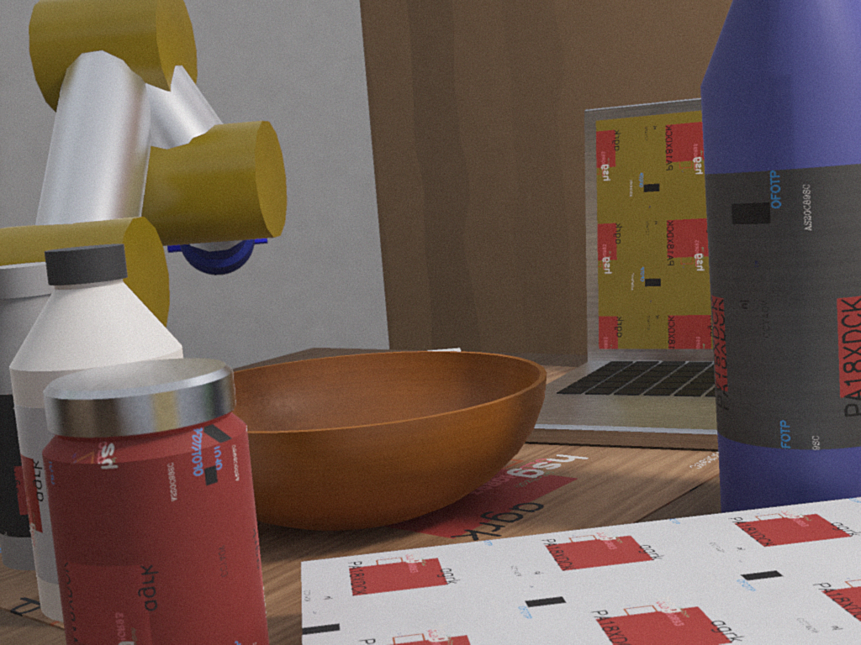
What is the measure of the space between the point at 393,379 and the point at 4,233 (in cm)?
29.2

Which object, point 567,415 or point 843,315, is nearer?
point 843,315

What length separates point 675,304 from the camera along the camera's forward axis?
813 mm

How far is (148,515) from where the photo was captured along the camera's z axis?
0.324 m

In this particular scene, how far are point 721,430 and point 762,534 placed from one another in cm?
8.2

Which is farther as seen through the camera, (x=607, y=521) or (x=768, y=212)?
(x=607, y=521)

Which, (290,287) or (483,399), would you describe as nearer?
(483,399)

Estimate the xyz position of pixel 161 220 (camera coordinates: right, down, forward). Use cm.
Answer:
(-19.5, -7.4, 83.1)

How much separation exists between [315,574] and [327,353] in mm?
675

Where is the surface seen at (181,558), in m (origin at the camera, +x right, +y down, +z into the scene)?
(-0.071, 0.068, 0.328)

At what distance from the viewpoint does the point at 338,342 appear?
11.075 feet

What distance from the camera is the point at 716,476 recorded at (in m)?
0.564

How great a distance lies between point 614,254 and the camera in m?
0.833

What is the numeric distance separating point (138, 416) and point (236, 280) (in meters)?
2.908

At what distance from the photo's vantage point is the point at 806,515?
423mm

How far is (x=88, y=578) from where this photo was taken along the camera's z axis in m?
0.329

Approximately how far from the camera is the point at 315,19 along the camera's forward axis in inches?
128.59
